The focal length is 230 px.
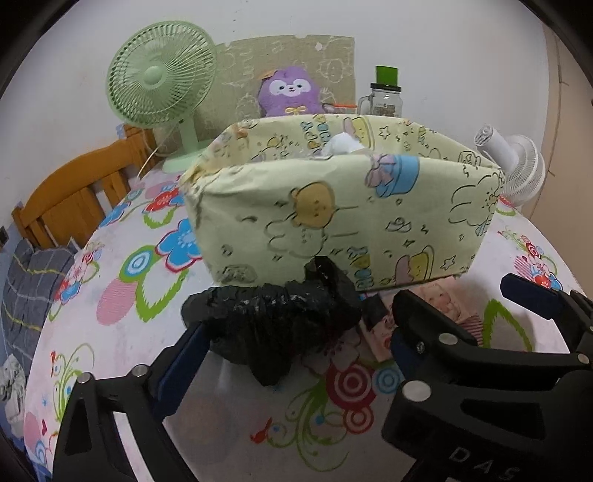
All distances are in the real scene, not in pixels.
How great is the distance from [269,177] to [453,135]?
0.820 m

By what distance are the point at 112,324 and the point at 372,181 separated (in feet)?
0.732

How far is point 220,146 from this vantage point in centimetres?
14.4

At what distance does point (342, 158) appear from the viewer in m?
0.088

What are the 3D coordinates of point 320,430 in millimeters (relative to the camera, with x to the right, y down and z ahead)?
(12, 91, 96)

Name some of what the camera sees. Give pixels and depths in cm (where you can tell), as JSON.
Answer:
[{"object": "green lid", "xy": [387, 76], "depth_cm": 34.8}, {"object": "crumpled black plastic bag", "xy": [274, 326], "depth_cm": 10.6}, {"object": "yellow cartoon-print fabric bin", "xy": [352, 222], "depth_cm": 10.8}, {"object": "wooden chair", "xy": [70, 200]}, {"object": "green fan", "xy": [162, 89], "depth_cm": 24.7}, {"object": "purple plush toy", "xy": [289, 92], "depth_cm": 38.9}]

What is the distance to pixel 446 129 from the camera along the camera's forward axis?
0.552m

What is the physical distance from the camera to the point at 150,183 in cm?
37.3

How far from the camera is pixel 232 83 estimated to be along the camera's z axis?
0.427 m

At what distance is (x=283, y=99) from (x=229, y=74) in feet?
0.622

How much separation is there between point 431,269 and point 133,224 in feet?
1.161

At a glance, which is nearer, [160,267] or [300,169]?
[300,169]

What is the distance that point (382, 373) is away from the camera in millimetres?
116

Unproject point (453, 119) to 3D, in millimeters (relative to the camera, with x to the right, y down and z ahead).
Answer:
(519, -466, 525)

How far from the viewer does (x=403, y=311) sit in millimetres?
94

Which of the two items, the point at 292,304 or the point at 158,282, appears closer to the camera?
the point at 292,304

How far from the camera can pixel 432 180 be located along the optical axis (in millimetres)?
94
